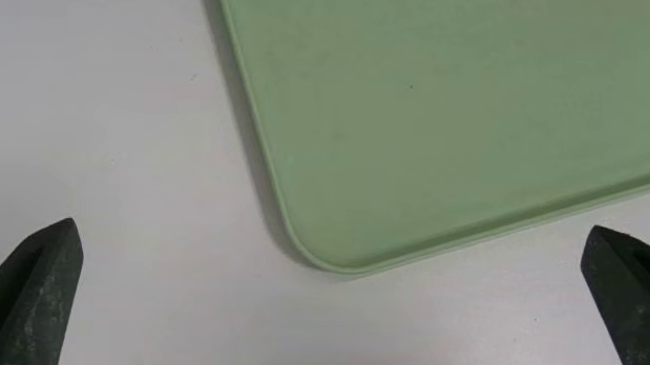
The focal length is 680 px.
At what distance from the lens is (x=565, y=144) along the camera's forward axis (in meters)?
0.383

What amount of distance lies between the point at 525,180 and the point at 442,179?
0.154 ft

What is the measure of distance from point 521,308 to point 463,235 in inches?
1.98

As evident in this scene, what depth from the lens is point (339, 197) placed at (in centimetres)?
35.1

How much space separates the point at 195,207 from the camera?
13.23 inches

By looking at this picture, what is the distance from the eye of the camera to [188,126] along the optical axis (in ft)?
1.124

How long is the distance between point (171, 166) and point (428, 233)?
13.7cm

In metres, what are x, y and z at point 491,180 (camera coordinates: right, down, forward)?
(0.088, 0.000, 0.371)

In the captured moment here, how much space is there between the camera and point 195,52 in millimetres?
350

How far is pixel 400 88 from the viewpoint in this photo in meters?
0.369

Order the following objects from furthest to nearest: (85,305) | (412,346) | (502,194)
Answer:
(502,194) > (412,346) > (85,305)

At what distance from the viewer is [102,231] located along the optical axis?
0.324 m

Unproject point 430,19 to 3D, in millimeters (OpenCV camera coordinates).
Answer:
(55, -86, 379)

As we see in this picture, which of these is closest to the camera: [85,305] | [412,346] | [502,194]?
[85,305]

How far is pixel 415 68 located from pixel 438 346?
14.7 cm

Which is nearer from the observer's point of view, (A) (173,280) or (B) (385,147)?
(A) (173,280)

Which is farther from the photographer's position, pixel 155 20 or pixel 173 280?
pixel 155 20

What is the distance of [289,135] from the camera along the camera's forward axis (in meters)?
0.351

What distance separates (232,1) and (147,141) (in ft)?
0.278

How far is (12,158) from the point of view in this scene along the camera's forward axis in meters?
0.321

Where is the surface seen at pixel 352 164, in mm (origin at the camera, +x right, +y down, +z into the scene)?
(13, -9, 356)

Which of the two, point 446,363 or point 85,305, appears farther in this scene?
point 446,363

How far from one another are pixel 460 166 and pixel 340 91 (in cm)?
7.5
